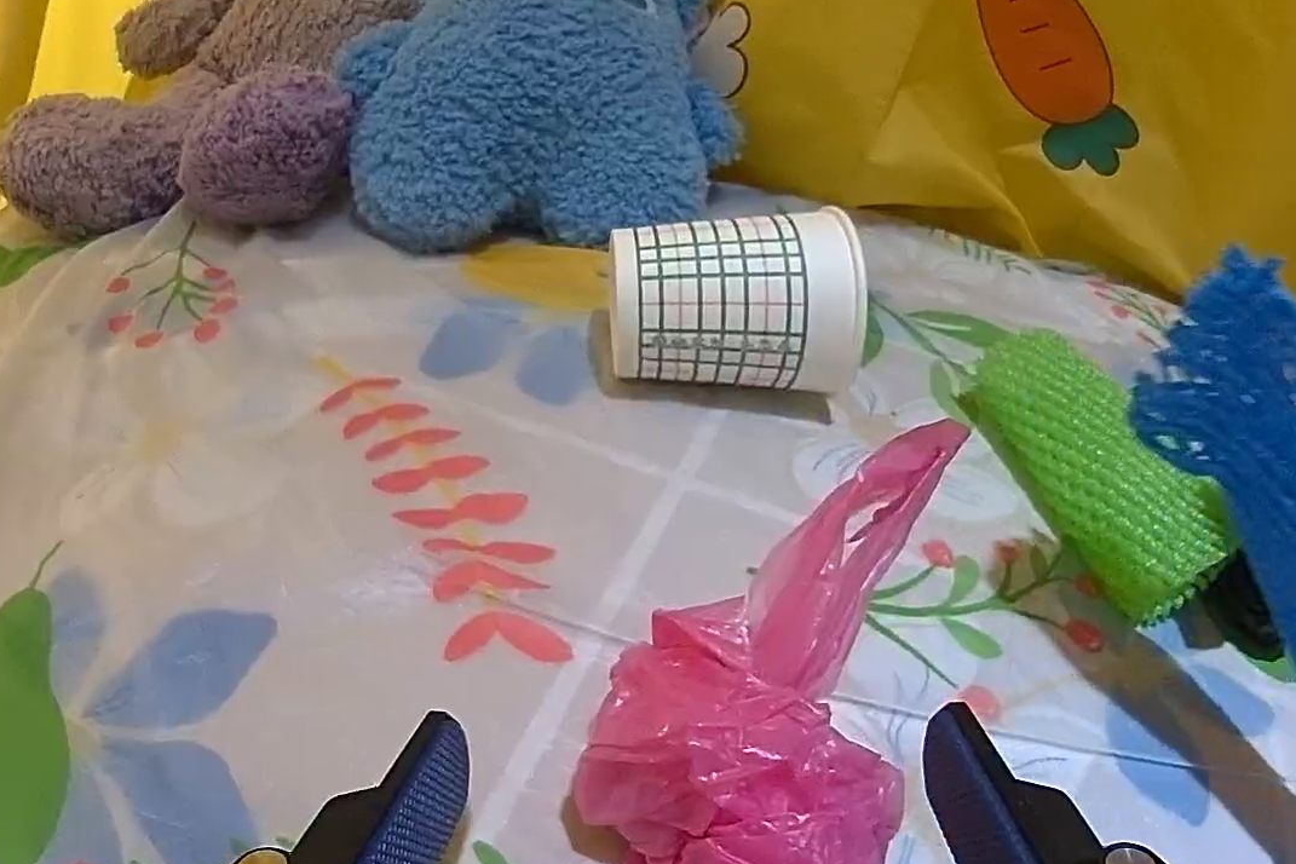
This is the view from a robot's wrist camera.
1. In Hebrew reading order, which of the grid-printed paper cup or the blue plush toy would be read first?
the grid-printed paper cup
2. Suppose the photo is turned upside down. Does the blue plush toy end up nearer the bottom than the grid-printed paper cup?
yes
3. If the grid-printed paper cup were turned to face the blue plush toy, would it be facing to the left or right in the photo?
left
